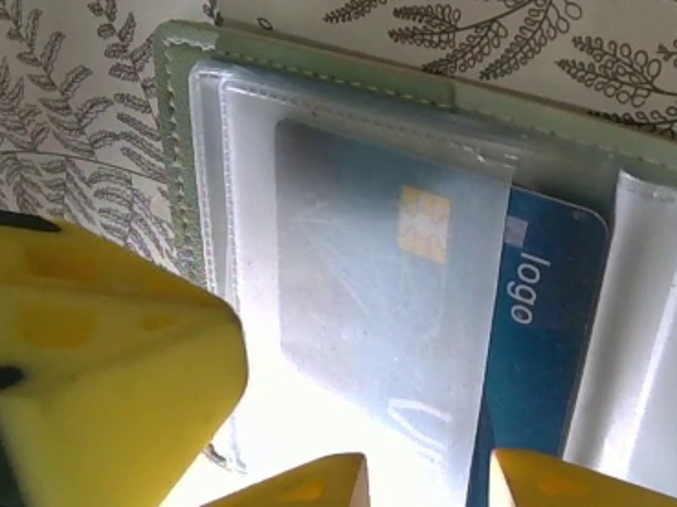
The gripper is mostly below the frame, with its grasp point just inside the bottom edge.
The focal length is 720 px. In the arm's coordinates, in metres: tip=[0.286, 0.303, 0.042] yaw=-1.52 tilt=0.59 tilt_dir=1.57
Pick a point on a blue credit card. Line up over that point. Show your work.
Blue credit card: pixel (556, 241)
Where the gripper would land: (509, 395)
Error right in the image ≈ 0.006 m
Error up in the image ≈ 0.028 m
Image right, in the arm's axes = (cos(yaw), sin(yaw)) = (cos(-1.52), sin(-1.52)) = (0.051, -0.999)
Image up, in the arm's axes = (-sin(yaw), cos(yaw)) = (0.999, 0.051)
Move = error right × image right + error up × image up = 0.006 × (0.051, -0.999) + 0.028 × (0.999, 0.051) = (0.028, -0.005) m
Target = tip + move = (0.286, 0.303) + (0.028, -0.005) = (0.314, 0.298) m
Length of the move = √(0.028² + (-0.005)²) = 0.028 m
Already lined up (within 0.02 m)? 0.028 ≥ 0.02, so no
